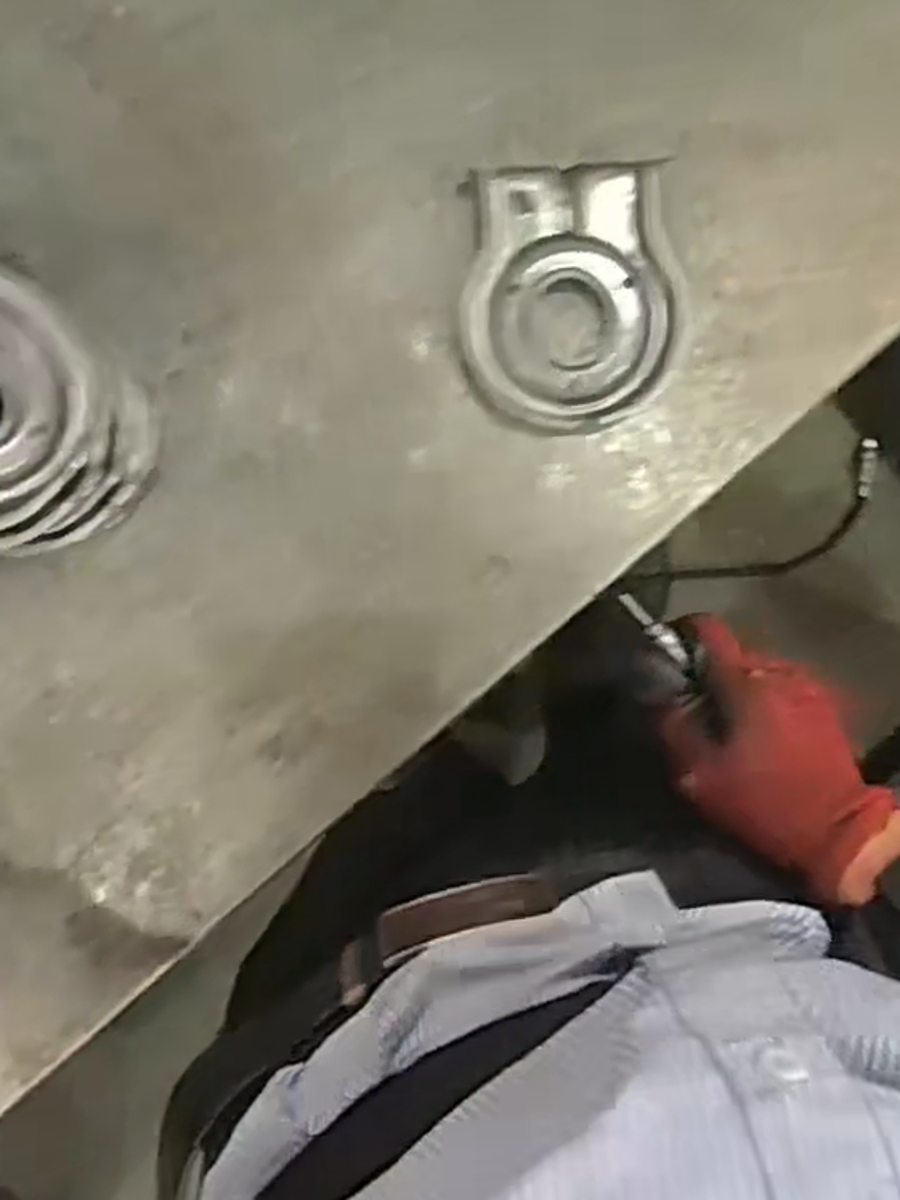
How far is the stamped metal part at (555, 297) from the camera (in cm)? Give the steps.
Edges: (568, 168), (568, 435)
Actual size ≈ 12.7 cm
Size in pixels = 435 − 168 = 267 px
Focal length ≈ 1020 px
Depth = focal length × actual size / size in pixels = 1020 × 12.7 / 267 = 48.5 cm
